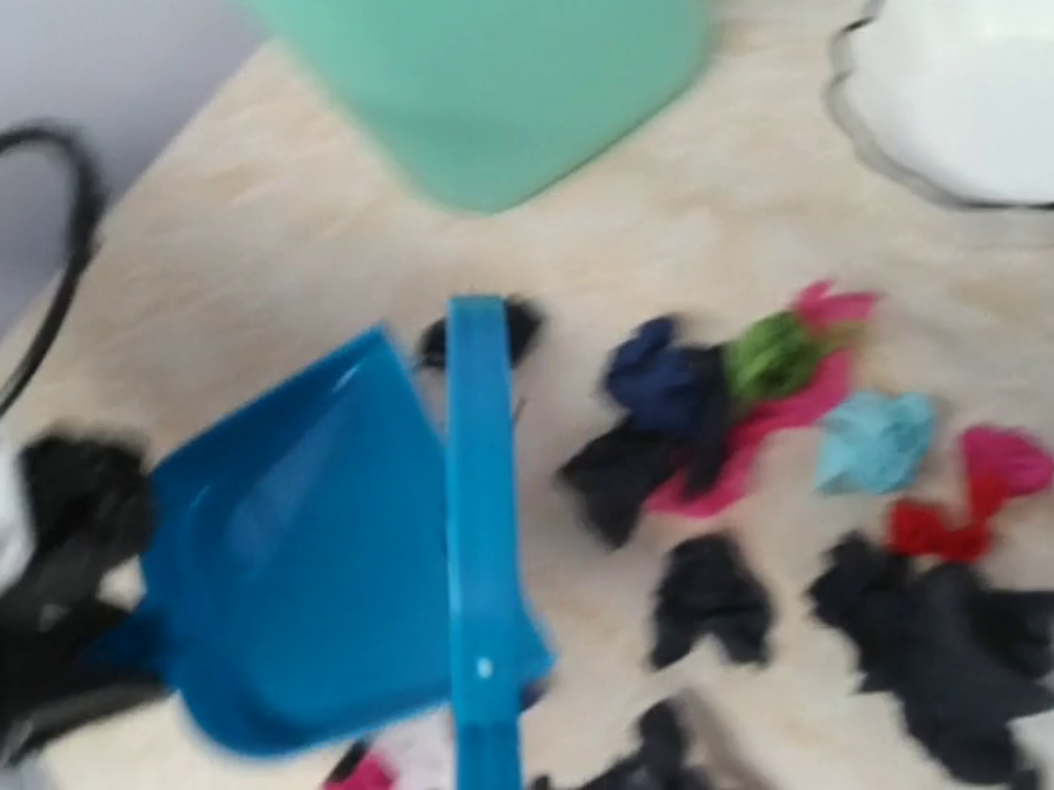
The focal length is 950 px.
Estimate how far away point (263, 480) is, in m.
0.326
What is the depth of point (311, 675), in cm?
28.8
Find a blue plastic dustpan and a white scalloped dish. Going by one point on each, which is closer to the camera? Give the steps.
Blue plastic dustpan: at (322, 547), depth ~ 30.5 cm
White scalloped dish: at (954, 82), depth ~ 38.2 cm
Comparison: 30.5 < 38.2
Answer: blue plastic dustpan
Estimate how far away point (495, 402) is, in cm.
12.7
